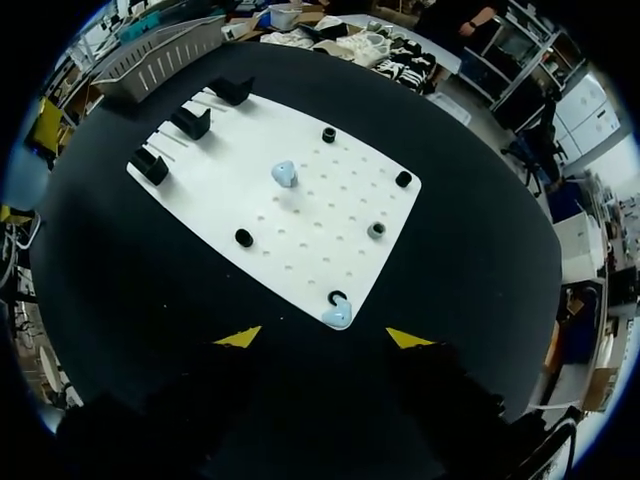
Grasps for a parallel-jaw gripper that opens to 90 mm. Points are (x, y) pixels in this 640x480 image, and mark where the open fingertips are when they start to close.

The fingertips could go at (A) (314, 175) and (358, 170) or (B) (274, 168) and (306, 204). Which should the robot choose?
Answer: B

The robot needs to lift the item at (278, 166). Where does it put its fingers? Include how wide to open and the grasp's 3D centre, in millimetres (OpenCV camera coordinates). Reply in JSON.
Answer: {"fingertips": [[260, 190], [309, 184]], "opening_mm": 38, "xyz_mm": [-31, -50, 157]}

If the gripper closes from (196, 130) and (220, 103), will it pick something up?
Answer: No

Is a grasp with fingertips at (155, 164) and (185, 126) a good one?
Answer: No

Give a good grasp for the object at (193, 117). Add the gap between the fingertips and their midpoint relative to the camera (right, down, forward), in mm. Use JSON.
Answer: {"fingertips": [[167, 130], [225, 128]], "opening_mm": 81, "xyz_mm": [-136, -128, 162]}

